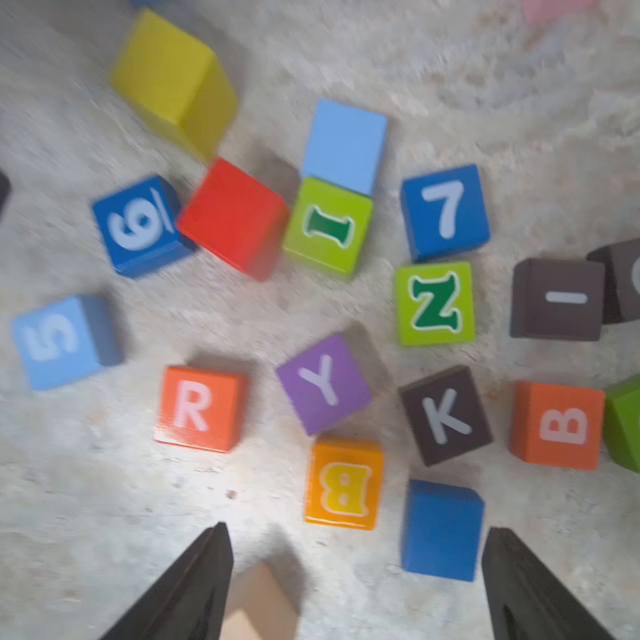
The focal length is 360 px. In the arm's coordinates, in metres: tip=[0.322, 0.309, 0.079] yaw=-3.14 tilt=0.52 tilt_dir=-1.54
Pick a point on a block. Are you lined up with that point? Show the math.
Block: at (63, 336)
Where the gripper would land: (359, 487)
Error right in the picture ≈ -0.121 m
Error up in the picture ≈ 0.053 m
Picture right, in the arm's axes = (cos(yaw), sin(yaw)) = (cos(-3.14), sin(-3.14)) = (-1.000, -0.002)
Picture up, in the arm's axes = (-sin(yaw), cos(yaw)) = (0.002, -1.000)
Move = error right * picture right + error up * picture up = -0.121 * (-1.000, -0.002) + 0.053 * (0.002, -1.000) = (0.121, -0.053) m
Goal = tip + move = (0.322, 0.309) + (0.121, -0.053) = (0.443, 0.256) m
Length of the move = sqrt(0.121^2 + (-0.053)^2) = 0.132 m
Lined up (within 0.02 m)? 0.132 >= 0.02, so no
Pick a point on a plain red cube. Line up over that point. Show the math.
Plain red cube: at (234, 218)
Where the gripper would land: (359, 487)
Error right in the picture ≈ -0.047 m
Error up in the picture ≈ 0.093 m
Picture right, in the arm's axes = (cos(yaw), sin(yaw)) = (cos(-3.14), sin(-3.14)) = (-1.000, -0.002)
Picture up, in the arm's axes = (-sin(yaw), cos(yaw)) = (0.002, -1.000)
Move = error right * picture right + error up * picture up = -0.047 * (-1.000, -0.002) + 0.093 * (0.002, -1.000) = (0.047, -0.093) m
Goal = tip + move = (0.322, 0.309) + (0.047, -0.093) = (0.369, 0.216) m
Length of the move = sqrt(0.047^2 + (-0.093)^2) = 0.104 m
Lined up before moving (within 0.02 m)? 0.104 >= 0.02, so no
